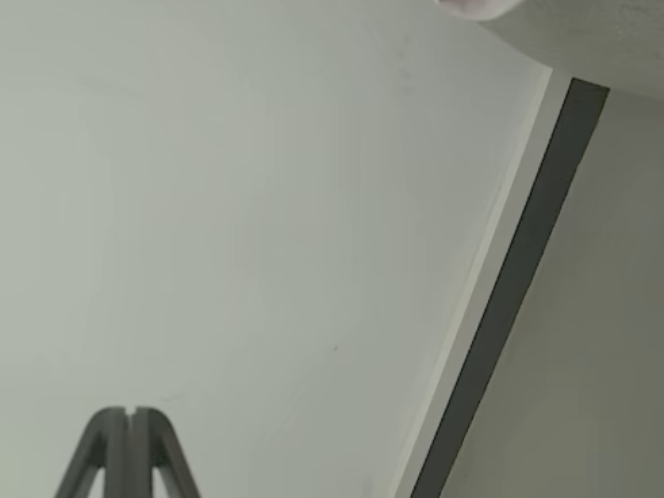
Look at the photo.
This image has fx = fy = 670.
Query: I'm trying to tell which is farther from the camera, the surface at x=184, y=20 or the surface at x=583, y=437.
Result: The surface at x=583, y=437.
Query: Give the depth of the surface at x=499, y=71 relative to the camera. No need to be exact.
Result: 707 mm.
Query: farther from camera: the surface at x=371, y=467 or the surface at x=149, y=107?
Result: The surface at x=371, y=467.
Query: Which has the larger depth value, the surface at x=613, y=403 or the surface at x=486, y=410?
Result: The surface at x=486, y=410.
Query: Checking: how far is the surface at x=184, y=20 from the surface at x=613, y=403? No need to be exact.
Result: 517 mm.
